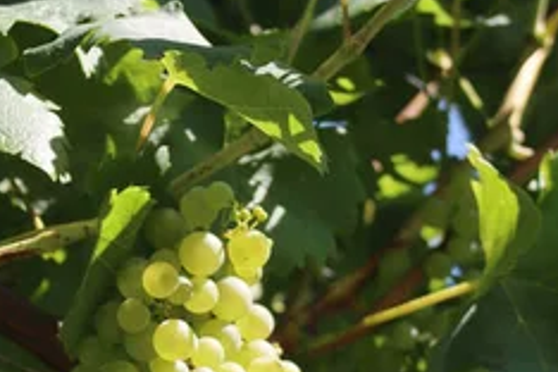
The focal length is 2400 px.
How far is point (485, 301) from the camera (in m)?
1.044
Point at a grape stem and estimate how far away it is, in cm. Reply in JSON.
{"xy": [389, 318], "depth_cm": 106.5}
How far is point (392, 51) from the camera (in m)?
1.281
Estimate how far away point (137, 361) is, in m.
0.910
